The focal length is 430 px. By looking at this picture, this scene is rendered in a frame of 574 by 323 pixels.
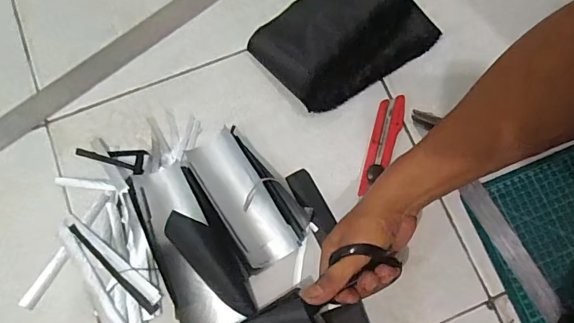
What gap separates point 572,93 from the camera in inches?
11.29

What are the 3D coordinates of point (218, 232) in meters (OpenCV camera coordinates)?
(-0.070, 0.077, 0.479)

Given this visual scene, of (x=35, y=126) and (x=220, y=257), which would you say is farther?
(x=35, y=126)

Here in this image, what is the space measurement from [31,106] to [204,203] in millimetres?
260

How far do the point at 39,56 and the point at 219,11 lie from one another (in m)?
0.23

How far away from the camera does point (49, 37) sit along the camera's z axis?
1.982 ft

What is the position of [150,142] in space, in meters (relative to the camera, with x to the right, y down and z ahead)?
(-0.157, -0.022, 0.544)

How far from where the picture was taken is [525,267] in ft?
1.47

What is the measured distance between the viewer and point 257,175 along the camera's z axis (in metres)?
0.50

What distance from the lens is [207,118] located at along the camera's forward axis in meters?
0.55

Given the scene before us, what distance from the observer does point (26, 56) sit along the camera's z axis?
1.965 feet

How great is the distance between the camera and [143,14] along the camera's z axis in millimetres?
605

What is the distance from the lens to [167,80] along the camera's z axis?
57.1 cm

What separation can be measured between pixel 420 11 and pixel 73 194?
46.8 centimetres

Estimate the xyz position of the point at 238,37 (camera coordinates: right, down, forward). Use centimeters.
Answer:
(-5.9, -15.8, 57.9)

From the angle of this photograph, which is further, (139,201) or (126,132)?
(126,132)

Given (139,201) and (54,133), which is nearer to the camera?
(139,201)

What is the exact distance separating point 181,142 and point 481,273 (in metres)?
0.38

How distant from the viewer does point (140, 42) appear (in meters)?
0.59

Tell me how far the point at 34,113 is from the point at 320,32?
357 millimetres

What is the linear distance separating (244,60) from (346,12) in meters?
0.14

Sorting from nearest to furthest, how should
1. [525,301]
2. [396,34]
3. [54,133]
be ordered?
[525,301]
[396,34]
[54,133]

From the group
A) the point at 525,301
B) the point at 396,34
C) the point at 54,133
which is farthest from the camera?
the point at 54,133
